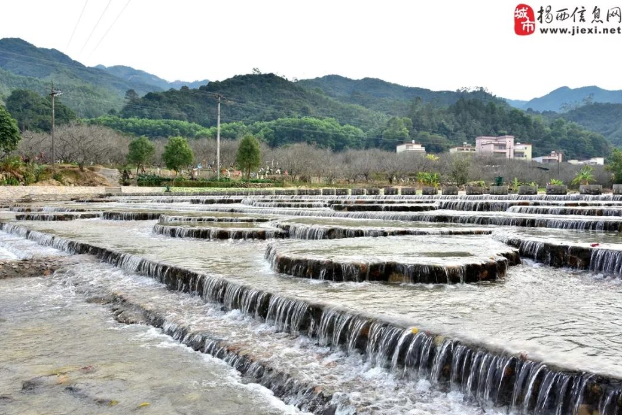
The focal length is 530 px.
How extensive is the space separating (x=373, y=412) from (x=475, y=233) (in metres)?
9.26

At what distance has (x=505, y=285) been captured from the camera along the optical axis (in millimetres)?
7854

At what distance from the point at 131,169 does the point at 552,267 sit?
251ft

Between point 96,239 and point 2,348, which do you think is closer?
point 2,348

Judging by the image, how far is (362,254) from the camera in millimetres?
9384

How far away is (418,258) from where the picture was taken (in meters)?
8.68

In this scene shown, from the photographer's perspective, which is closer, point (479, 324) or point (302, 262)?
point (479, 324)

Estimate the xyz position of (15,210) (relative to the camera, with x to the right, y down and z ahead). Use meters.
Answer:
(-15.85, 0.16, 28.61)

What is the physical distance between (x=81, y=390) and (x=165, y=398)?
0.85m

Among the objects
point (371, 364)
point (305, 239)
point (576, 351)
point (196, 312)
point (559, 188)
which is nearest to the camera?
point (576, 351)

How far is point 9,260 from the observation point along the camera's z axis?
12110mm

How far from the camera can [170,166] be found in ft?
210

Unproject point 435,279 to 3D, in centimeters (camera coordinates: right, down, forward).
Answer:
(184, 107, 789)

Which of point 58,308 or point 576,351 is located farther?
point 58,308

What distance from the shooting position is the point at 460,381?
4.66m

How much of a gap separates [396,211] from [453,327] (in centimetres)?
1537

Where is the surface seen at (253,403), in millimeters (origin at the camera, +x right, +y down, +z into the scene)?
(-528, 1794, 4857)

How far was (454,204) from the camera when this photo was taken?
23.7 m

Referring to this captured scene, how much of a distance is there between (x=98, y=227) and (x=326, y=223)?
8514 millimetres

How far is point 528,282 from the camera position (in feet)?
26.9

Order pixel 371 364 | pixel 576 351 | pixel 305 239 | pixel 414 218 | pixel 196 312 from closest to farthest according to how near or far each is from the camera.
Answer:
pixel 576 351
pixel 371 364
pixel 196 312
pixel 305 239
pixel 414 218

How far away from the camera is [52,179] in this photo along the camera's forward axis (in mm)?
48790

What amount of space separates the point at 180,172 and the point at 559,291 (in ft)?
235
